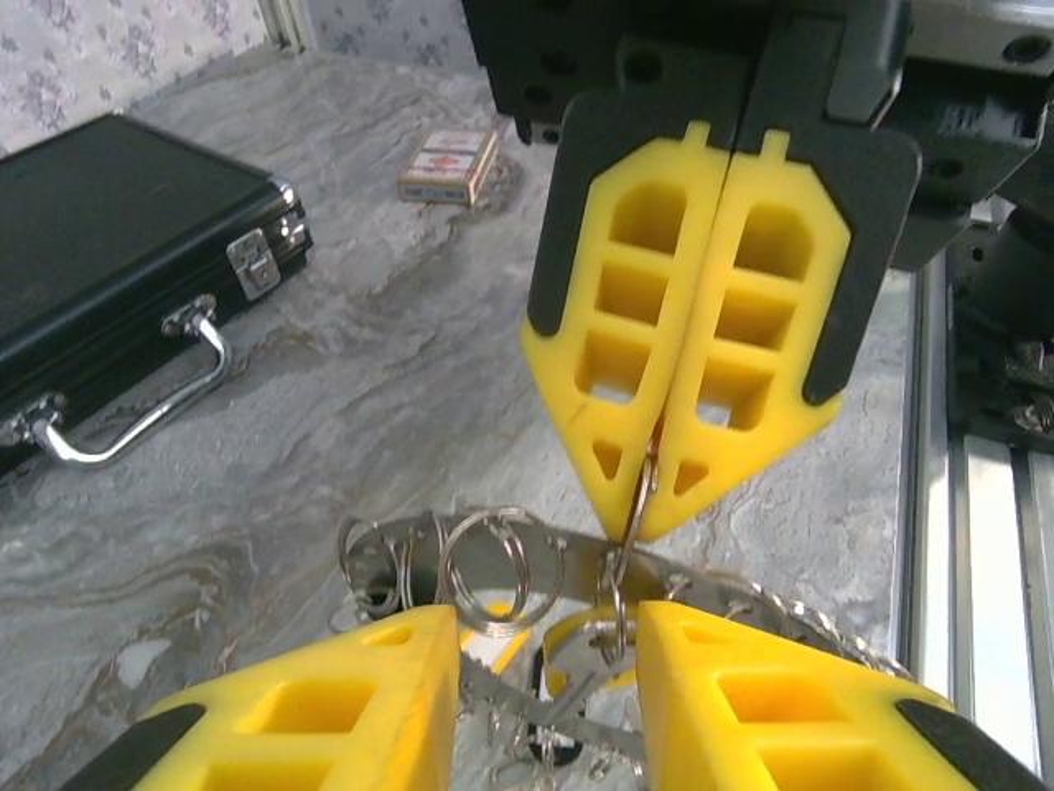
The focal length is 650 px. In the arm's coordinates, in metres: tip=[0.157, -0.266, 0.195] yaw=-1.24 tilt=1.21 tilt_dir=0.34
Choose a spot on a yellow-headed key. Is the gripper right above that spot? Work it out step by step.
Yellow-headed key: at (570, 633)
Where the gripper would land: (551, 732)
Offset right in the picture ≈ 0.004 m
Offset up in the picture ≈ 0.011 m
Picture right, in the arm's axes = (cos(yaw), sin(yaw)) = (cos(-1.24), sin(-1.24)) = (0.325, -0.946)
Picture up, in the arm's axes = (-sin(yaw), cos(yaw)) = (0.946, 0.325)
Move = offset right * picture right + offset up * picture up = 0.004 * (0.325, -0.946) + 0.011 * (0.946, 0.325) = (0.012, 0.000) m
Target = tip + move = (0.157, -0.266) + (0.012, 0.000) = (0.169, -0.266) m
Distance to move = sqrt(0.012^2 + 0.000^2) = 0.012 m
Lined up (within 0.02 m)? 0.012 < 0.02, so yes
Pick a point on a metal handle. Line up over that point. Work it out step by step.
Metal handle: at (144, 424)
Where the gripper would land: (551, 732)
Offset right in the picture ≈ -0.221 m
Offset up in the picture ≈ 0.190 m
Picture right, in the arm's axes = (cos(yaw), sin(yaw)) = (cos(-1.24), sin(-1.24)) = (0.325, -0.946)
Picture up, in the arm's axes = (-sin(yaw), cos(yaw)) = (0.946, 0.325)
Move = offset right * picture right + offset up * picture up = -0.221 * (0.325, -0.946) + 0.190 * (0.946, 0.325) = (0.108, 0.271) m
Target = tip + move = (0.157, -0.266) + (0.108, 0.271) = (0.265, 0.005) m
Distance to move = sqrt(0.108^2 + 0.271^2) = 0.292 m
Lined up already (within 0.02 m)? 0.292 >= 0.02, so no
